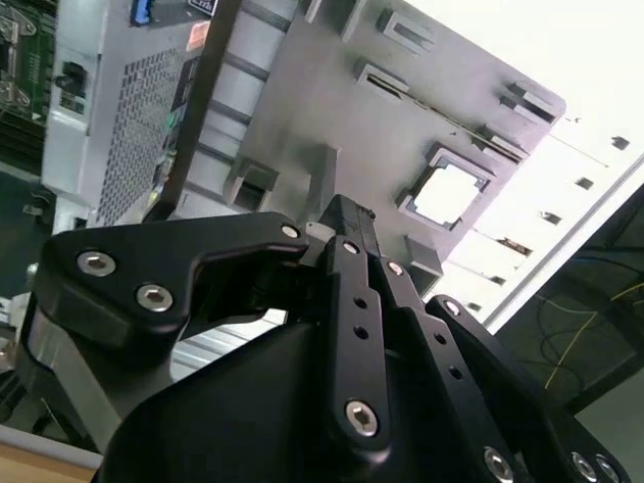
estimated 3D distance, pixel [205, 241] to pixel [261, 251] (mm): 17
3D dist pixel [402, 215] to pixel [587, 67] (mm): 180
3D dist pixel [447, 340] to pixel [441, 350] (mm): 7
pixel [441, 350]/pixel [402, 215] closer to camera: pixel [441, 350]
